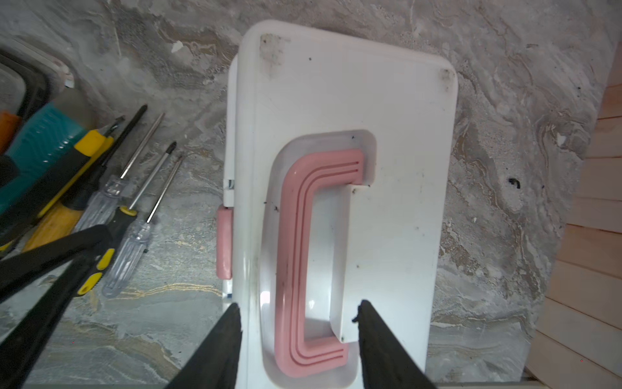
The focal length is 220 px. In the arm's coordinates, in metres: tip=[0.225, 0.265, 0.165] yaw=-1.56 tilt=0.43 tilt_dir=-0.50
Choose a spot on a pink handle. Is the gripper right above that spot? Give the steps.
Pink handle: pixel (297, 235)
Where the gripper would land: (283, 283)
Error right in the image ≈ 0.007 m
Error up in the image ≈ 0.025 m
Image right, in the arm's axes = (cos(yaw), sin(yaw)) = (cos(-1.56), sin(-1.56)) = (0.011, -1.000)
Image up, in the arm's axes = (-sin(yaw), cos(yaw)) = (1.000, 0.011)
Move = error right × image right + error up × image up = 0.007 × (0.011, -1.000) + 0.025 × (1.000, 0.011) = (0.025, -0.007) m
Target = tip + move = (0.225, 0.265) + (0.025, -0.007) = (0.250, 0.258) m
Distance to move = √(0.025² + (-0.007)²) = 0.026 m
Lined up (within 0.02 m)? 0.026 ≥ 0.02, so no
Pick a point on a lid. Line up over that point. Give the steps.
Lid: pixel (397, 135)
Where the gripper would land: (283, 283)
Error right in the image ≈ 0.070 m
Error up in the image ≈ 0.077 m
Image right, in the arm's axes = (cos(yaw), sin(yaw)) = (cos(-1.56), sin(-1.56)) = (0.011, -1.000)
Image up, in the arm's axes = (-sin(yaw), cos(yaw)) = (1.000, 0.011)
Move = error right × image right + error up × image up = 0.070 × (0.011, -1.000) + 0.077 × (1.000, 0.011) = (0.078, -0.069) m
Target = tip + move = (0.225, 0.265) + (0.078, -0.069) = (0.303, 0.196) m
Distance to move = √(0.078² + (-0.069)²) = 0.104 m
Already lined up (within 0.02 m)? 0.104 ≥ 0.02, so no
